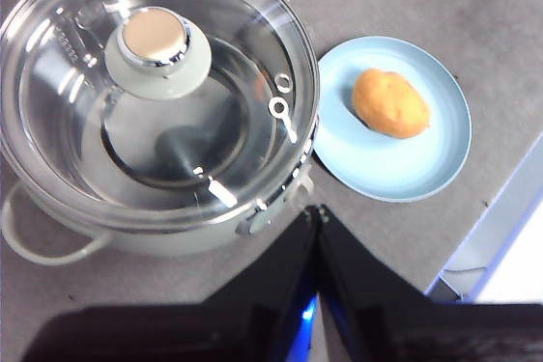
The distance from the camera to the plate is 50.4 cm.
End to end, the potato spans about 9.0 cm.
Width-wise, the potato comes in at 6.4 cm.
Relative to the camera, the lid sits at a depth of 44.4 cm.
